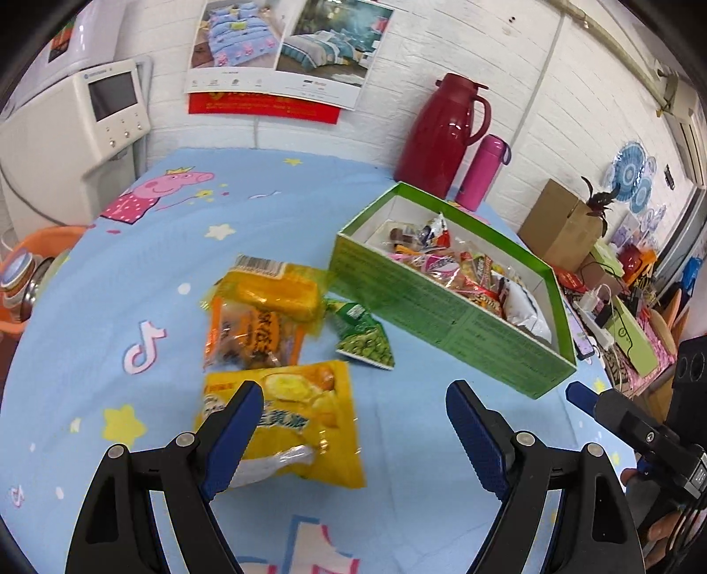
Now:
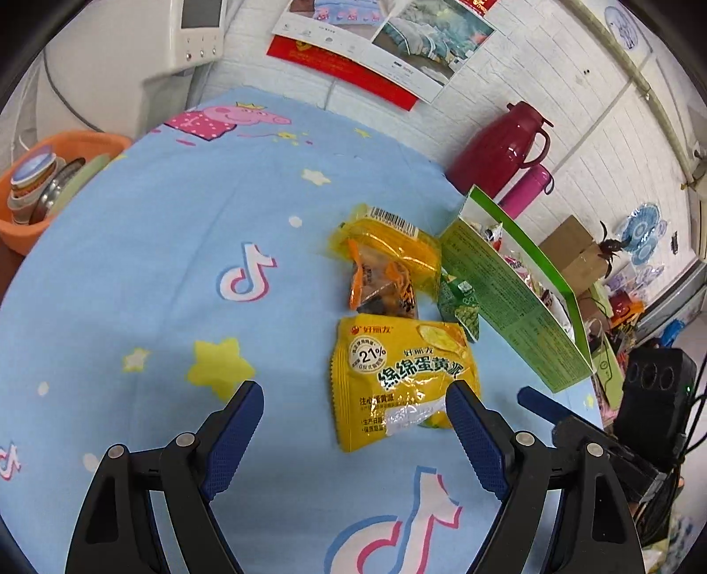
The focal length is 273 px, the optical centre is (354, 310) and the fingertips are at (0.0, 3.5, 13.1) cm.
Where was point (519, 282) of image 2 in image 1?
[434, 286]
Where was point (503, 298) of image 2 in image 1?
[424, 309]
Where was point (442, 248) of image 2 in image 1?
[336, 273]
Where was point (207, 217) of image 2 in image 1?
[119, 304]
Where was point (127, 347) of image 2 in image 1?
[69, 416]
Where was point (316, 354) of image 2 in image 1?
[191, 409]
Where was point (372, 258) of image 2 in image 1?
[232, 312]
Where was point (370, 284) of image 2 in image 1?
[226, 340]
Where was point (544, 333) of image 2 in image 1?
[491, 338]
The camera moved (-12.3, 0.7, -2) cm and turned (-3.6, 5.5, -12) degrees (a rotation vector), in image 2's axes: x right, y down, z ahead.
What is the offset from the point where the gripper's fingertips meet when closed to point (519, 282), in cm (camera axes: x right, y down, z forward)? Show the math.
Match in image 1: (434, 286)
Lens distortion: too large to triangulate
Depth by eye: about 24.6 cm
Right of the camera: about 17.2 cm
Down from the camera: about -3.0 cm
From the fingertips = (right, down, depth) - fingertips = (17.2, -3.0, 24.6) - (0.0, 3.5, 13.1) = (17.2, -6.5, 11.5) cm
Between the fingers? no
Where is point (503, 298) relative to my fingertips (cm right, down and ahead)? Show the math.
Match in image 1: (424, 309)
Lens distortion: too large to triangulate
Depth by eye: about 26.6 cm
Right of the camera: about 16.3 cm
Down from the camera: about -1.3 cm
From the fingertips = (right, down, depth) - fingertips = (16.3, -1.3, 26.6) - (0.0, 3.5, 13.1) = (16.3, -4.8, 13.5) cm
Between the fingers? no
